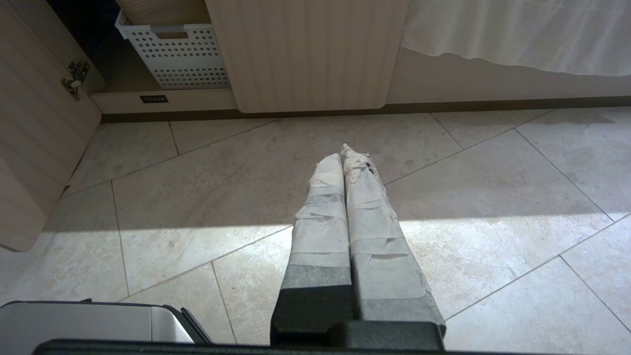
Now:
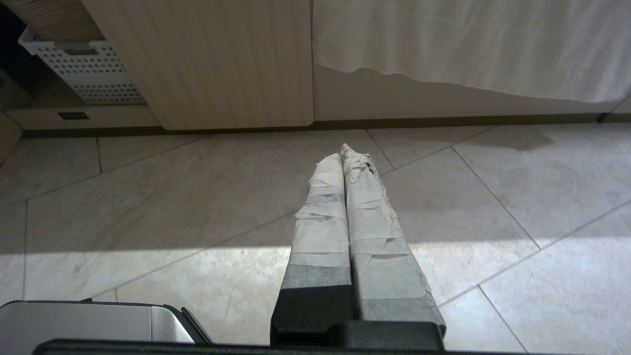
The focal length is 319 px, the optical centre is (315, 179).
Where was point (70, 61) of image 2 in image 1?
[159, 45]
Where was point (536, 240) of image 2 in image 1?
[609, 214]
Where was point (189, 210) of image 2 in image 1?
[271, 188]
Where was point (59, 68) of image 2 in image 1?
[146, 52]
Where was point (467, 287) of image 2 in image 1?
[548, 257]
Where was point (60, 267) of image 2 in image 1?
[154, 243]
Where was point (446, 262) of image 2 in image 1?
[525, 234]
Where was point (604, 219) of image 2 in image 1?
out of view
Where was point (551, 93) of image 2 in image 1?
[619, 75]
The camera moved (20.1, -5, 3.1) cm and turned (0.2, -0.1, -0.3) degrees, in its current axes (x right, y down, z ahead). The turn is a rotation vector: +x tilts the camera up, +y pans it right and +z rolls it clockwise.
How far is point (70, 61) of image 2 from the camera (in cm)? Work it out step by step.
In image 1: (159, 45)
Lens distortion: small
With the camera's turn undone = (159, 45) rotated by (-0.2, 0.1, 0.3) degrees = (161, 46)
Disparity in x = 161 - 70 = 91 px
Pixels from centre = 161 - 315 = -154 px
Depth = (focal length * move right - pixels from centre * move ahead) / disparity = (319 * 20.1 - (-154) * 3.1) / 91 = (6411.9 - (-477.4)) / 91 = 6889.3 / 91 = 75.7 cm
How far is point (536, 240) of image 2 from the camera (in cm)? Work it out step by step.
In image 1: (609, 214)
Lens distortion: too large to triangulate
Depth ≈ 71.7 cm
